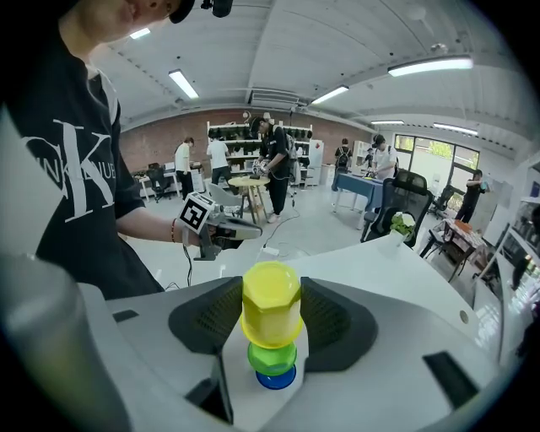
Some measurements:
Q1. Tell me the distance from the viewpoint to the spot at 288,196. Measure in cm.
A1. 321 cm, roughly.

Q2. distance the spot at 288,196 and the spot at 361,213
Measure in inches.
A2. That's roughly 69 in.

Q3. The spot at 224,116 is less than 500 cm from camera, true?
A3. Yes

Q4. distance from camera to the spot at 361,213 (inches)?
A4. The spot at 361,213 sits about 97 in away.

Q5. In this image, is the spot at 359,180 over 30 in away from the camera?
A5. Yes

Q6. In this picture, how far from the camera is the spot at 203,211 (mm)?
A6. Maybe 247 mm.

